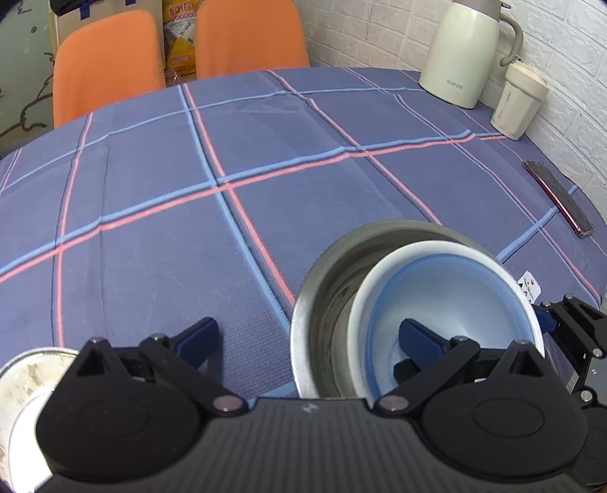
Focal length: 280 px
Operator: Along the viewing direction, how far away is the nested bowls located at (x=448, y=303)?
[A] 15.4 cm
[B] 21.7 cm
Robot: [A]
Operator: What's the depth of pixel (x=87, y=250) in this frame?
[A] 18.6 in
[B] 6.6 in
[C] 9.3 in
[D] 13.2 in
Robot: [B]
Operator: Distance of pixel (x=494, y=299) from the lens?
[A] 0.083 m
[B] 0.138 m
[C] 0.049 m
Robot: [B]
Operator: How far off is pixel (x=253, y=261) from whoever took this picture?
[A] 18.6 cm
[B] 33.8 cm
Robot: [A]
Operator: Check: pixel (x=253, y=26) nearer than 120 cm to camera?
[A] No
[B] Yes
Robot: [B]
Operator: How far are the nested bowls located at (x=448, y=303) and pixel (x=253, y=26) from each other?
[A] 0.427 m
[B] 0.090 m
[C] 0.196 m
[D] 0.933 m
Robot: [D]
